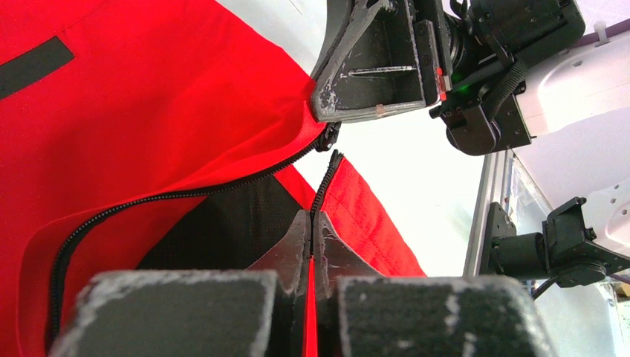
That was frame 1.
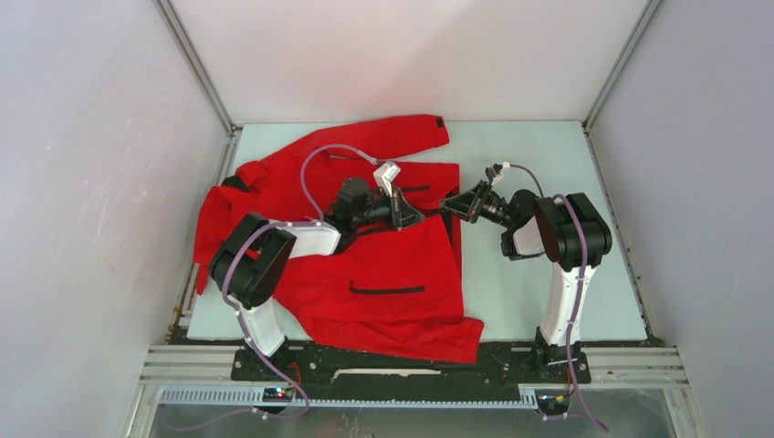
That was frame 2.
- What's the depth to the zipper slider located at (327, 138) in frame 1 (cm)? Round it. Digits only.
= 17
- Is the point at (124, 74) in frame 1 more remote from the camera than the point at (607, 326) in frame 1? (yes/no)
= No
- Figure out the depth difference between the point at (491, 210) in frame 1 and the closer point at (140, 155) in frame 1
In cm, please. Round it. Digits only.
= 31
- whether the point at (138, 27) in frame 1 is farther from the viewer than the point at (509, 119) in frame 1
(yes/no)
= No
